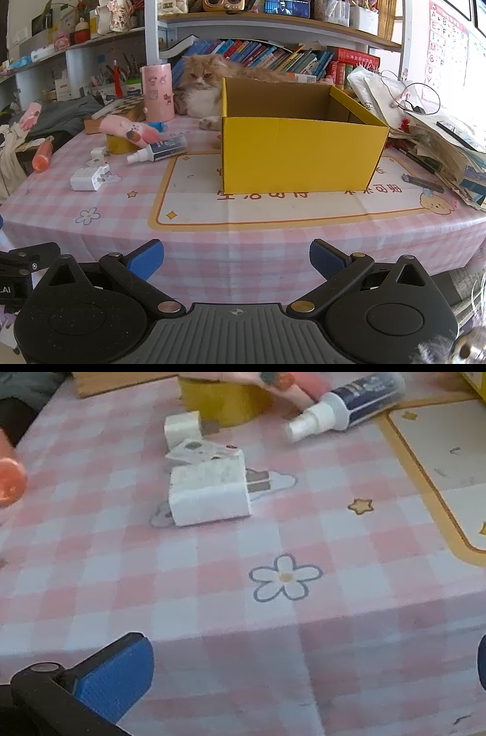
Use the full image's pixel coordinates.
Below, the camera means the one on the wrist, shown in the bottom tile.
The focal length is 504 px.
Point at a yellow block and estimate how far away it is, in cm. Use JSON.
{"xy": [220, 404], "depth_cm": 41.7}
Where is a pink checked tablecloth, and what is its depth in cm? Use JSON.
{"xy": [247, 589], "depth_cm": 27.7}
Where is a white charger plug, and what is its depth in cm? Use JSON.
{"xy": [207, 492], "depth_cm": 31.3}
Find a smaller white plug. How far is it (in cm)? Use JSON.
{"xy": [182, 430], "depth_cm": 39.0}
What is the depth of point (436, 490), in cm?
33.2
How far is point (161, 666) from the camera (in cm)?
25.9
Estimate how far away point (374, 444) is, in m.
0.386
